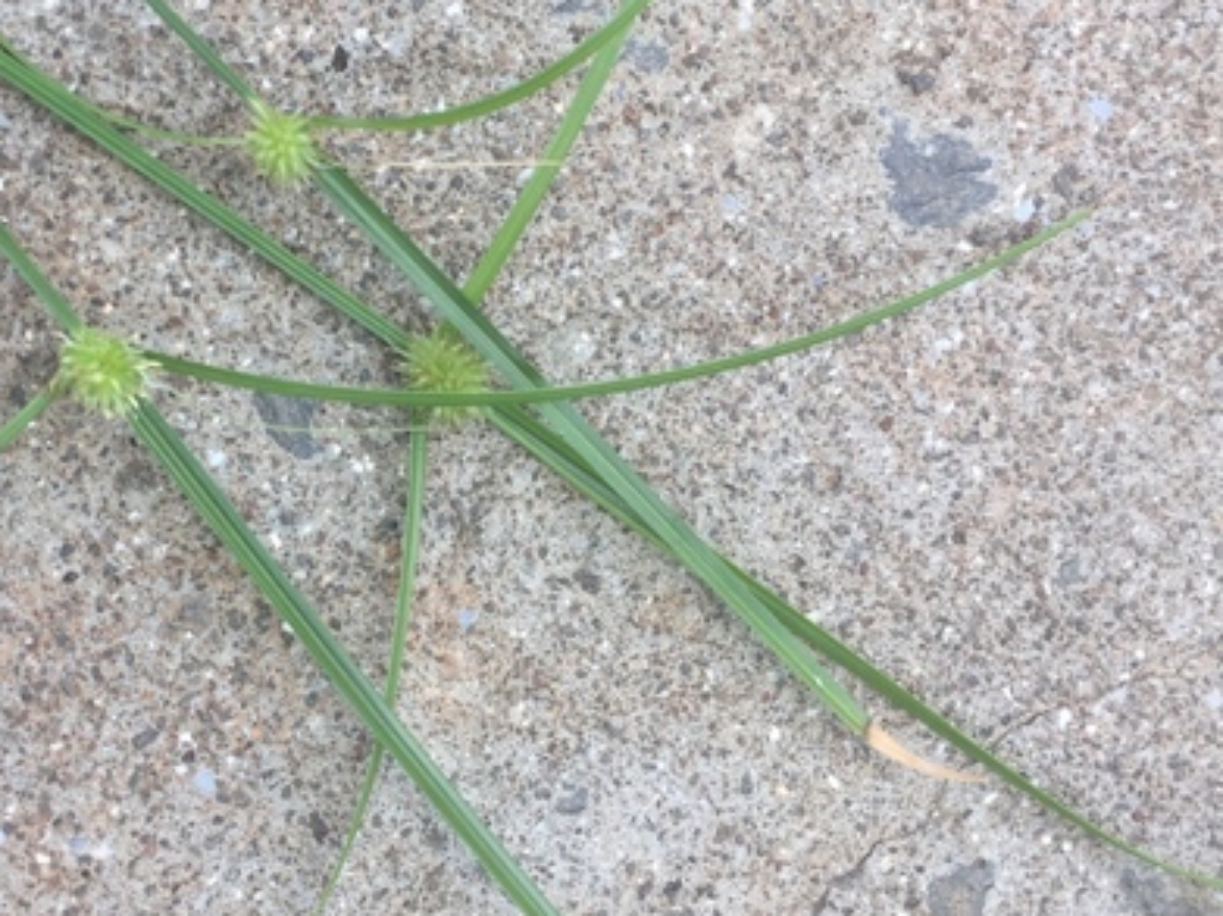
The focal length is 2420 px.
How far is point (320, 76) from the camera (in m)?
0.254
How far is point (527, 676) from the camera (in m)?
0.261
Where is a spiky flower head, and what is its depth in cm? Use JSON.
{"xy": [445, 370], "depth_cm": 25.2}
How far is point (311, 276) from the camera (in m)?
0.251
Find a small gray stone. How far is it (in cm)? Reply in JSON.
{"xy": [933, 176], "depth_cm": 26.5}
